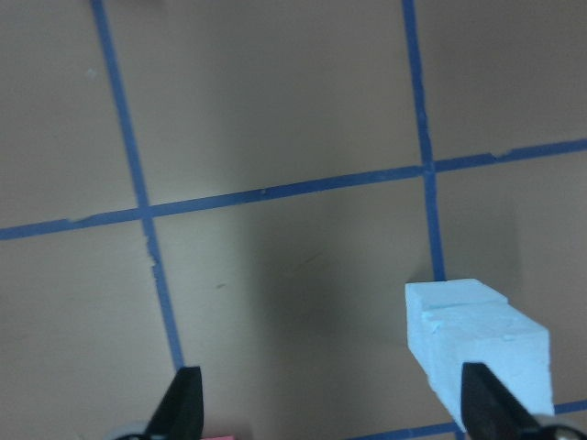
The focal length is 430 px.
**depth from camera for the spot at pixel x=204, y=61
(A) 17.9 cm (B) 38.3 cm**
B

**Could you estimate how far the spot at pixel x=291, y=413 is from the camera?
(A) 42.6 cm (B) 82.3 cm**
A

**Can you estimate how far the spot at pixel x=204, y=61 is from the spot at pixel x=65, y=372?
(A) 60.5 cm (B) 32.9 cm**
B

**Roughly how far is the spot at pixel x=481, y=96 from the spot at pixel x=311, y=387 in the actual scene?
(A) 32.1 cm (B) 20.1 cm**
A

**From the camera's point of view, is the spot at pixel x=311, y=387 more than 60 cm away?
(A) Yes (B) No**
B

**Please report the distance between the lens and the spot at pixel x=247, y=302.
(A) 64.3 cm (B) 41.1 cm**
B

